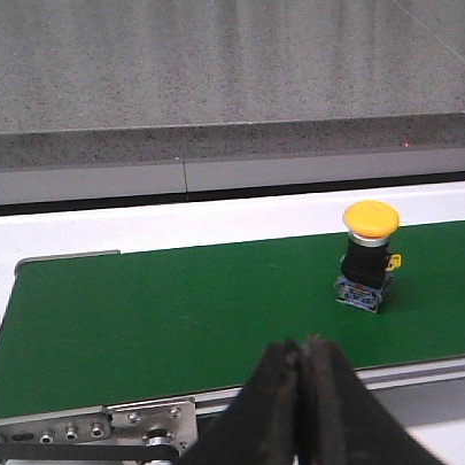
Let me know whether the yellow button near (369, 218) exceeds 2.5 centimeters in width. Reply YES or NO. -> YES
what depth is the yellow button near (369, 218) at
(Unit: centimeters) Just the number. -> 37.7
